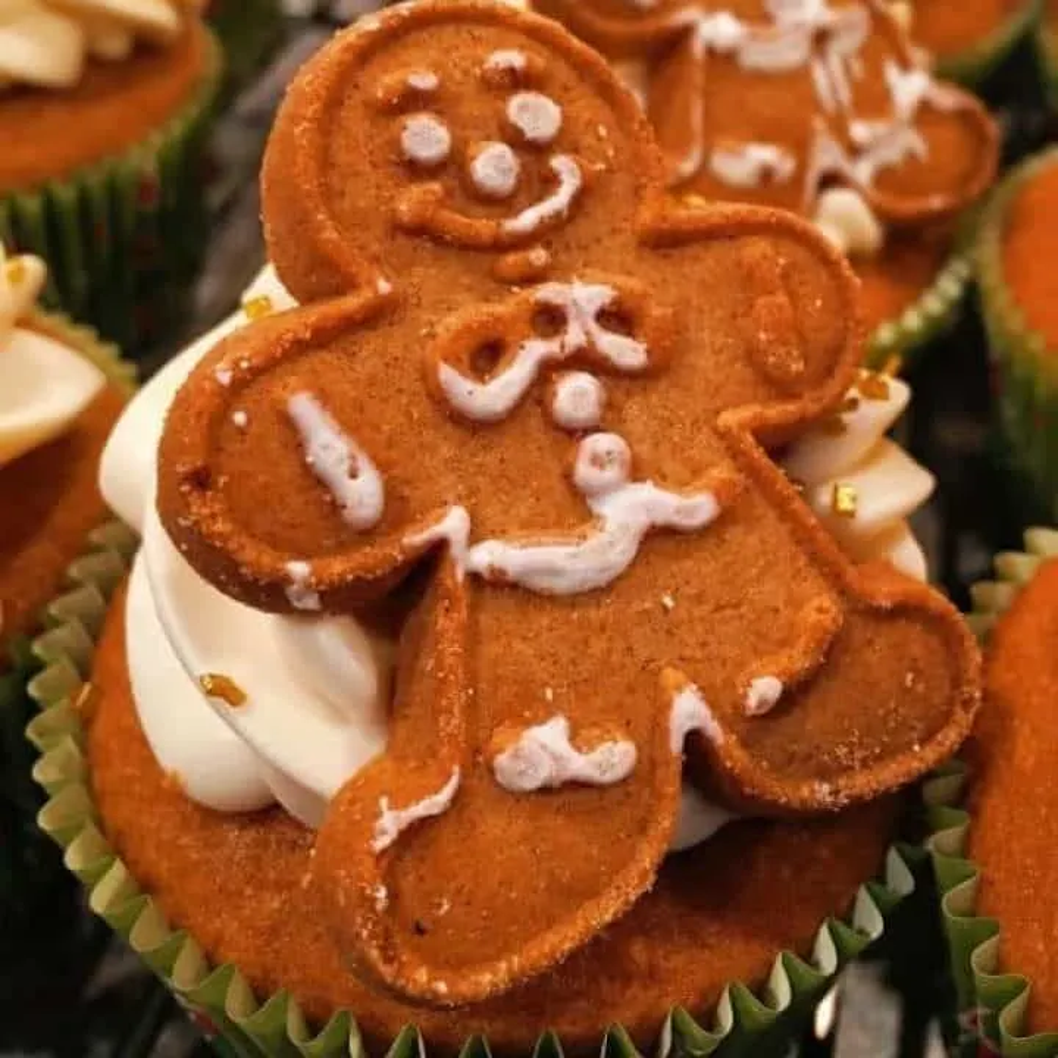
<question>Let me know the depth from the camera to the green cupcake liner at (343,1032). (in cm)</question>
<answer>19.5</answer>
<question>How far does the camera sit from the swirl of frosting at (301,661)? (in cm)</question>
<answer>19.5</answer>
